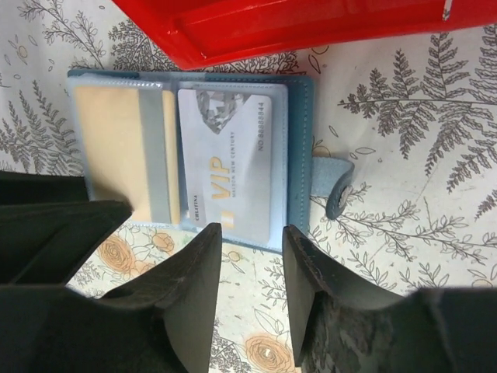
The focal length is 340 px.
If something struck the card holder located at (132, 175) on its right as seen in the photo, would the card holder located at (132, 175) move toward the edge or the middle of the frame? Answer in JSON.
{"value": "the edge"}
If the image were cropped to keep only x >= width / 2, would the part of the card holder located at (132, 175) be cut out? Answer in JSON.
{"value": "yes"}
